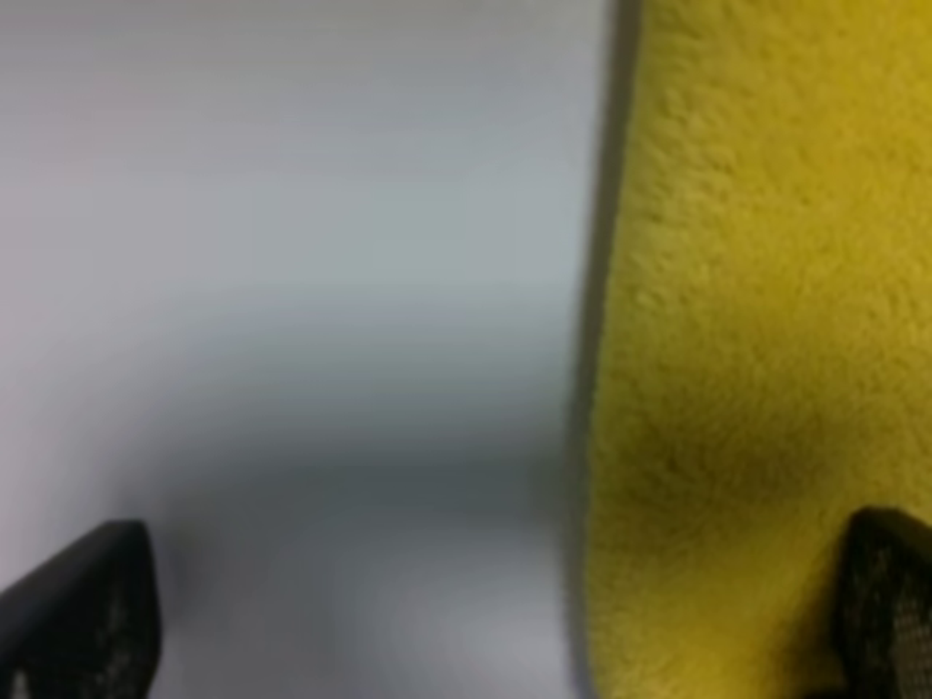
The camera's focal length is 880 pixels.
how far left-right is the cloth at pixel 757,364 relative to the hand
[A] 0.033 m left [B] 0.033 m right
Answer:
B
